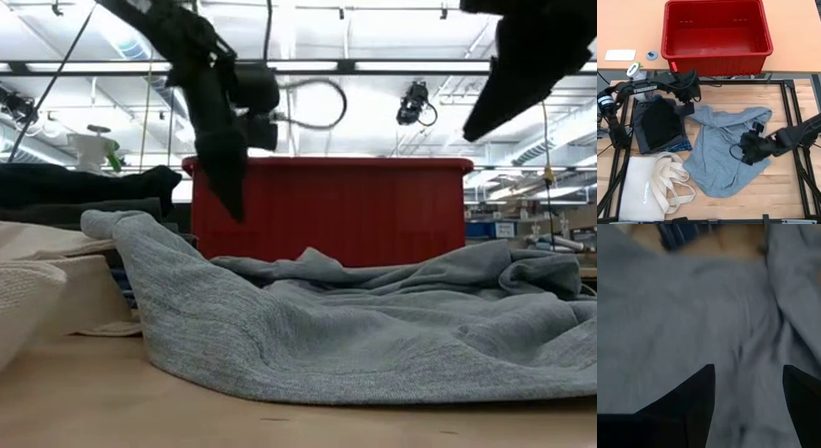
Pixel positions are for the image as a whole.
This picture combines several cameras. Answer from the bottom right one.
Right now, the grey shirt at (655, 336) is 7.1 inches from the gripper tips.
